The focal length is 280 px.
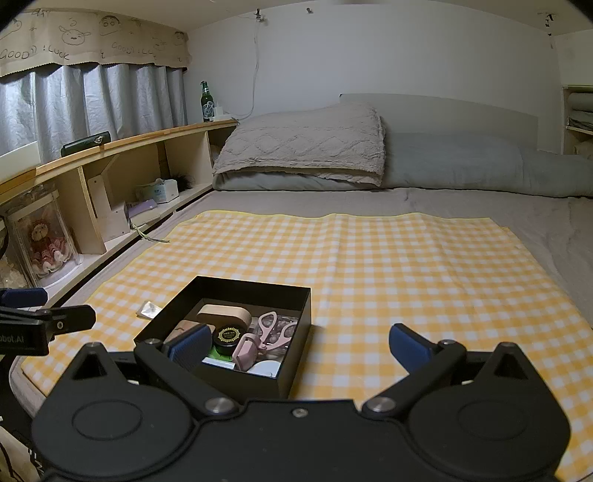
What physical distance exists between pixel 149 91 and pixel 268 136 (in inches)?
26.18

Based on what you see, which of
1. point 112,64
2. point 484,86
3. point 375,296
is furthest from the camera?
point 484,86

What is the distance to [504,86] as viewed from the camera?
3.063 feet

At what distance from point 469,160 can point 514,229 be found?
1.517 ft

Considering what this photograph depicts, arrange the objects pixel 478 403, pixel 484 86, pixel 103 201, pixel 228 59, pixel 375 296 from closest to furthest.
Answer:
pixel 478 403, pixel 375 296, pixel 103 201, pixel 484 86, pixel 228 59

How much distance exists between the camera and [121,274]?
53.7cm

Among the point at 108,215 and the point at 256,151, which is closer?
the point at 108,215

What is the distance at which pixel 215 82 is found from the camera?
4.019 ft

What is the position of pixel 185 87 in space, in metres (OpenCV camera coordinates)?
(-0.662, -0.963, 1.251)

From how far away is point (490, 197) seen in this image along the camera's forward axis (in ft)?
2.823

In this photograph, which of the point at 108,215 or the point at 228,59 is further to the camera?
the point at 228,59

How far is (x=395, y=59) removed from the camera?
3.381 ft

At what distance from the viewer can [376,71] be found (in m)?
1.079

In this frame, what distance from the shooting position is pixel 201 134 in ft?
3.442

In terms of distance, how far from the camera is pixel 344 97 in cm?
116.9

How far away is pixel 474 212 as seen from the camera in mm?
752

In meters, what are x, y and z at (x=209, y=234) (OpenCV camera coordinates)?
(-0.253, -0.060, 0.727)

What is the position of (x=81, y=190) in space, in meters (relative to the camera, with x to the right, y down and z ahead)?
(-0.542, -0.162, 0.502)

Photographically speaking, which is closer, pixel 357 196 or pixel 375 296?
pixel 375 296

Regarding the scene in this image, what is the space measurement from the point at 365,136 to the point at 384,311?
0.758m

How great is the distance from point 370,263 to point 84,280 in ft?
2.226

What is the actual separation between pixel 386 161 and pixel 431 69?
61.9cm

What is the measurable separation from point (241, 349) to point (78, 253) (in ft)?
2.131
